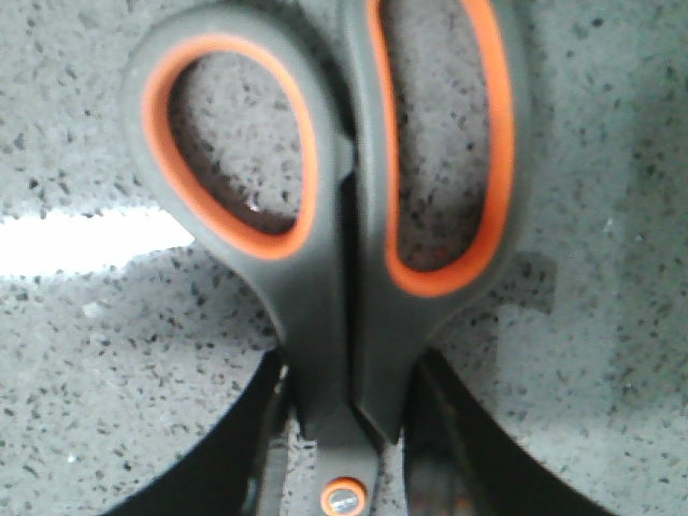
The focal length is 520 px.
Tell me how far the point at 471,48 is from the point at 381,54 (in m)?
0.02

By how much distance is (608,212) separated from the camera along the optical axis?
4.57 inches

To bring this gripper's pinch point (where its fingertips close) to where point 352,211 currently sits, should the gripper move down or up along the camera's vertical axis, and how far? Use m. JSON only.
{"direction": "up", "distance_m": 0.039}

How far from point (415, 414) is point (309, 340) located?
0.082ft

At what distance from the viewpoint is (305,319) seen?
0.333ft

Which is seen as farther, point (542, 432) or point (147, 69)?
point (542, 432)

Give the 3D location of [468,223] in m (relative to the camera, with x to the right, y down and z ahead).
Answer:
(0.026, -0.005, 0.113)

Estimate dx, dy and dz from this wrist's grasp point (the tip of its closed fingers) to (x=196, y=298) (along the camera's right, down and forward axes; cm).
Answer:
(-3.6, -2.0, 0.4)

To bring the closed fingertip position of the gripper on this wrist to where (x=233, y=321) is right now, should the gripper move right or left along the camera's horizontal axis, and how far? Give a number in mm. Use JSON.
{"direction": "left", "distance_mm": 27}

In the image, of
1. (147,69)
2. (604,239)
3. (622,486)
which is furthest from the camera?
(622,486)

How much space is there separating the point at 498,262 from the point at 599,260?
1.31 inches

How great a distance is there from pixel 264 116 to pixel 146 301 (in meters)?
0.05

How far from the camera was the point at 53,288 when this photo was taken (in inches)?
4.73

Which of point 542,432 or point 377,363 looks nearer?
point 377,363

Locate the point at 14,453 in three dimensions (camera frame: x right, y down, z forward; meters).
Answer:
(-0.083, 0.052, 0.132)

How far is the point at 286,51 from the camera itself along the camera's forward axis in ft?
0.30

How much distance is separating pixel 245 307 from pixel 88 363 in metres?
0.04

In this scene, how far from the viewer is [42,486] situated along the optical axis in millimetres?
135

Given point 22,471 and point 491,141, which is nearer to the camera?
point 491,141

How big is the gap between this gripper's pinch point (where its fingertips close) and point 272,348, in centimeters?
2.2

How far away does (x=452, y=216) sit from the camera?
113mm

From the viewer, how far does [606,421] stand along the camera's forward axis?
133 mm

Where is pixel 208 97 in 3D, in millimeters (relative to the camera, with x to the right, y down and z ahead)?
(-28, -30, 107)

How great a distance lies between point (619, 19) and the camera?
10.6 cm

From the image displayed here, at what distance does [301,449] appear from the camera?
126 millimetres

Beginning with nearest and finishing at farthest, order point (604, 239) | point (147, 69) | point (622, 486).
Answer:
1. point (147, 69)
2. point (604, 239)
3. point (622, 486)

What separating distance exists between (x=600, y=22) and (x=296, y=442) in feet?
0.37
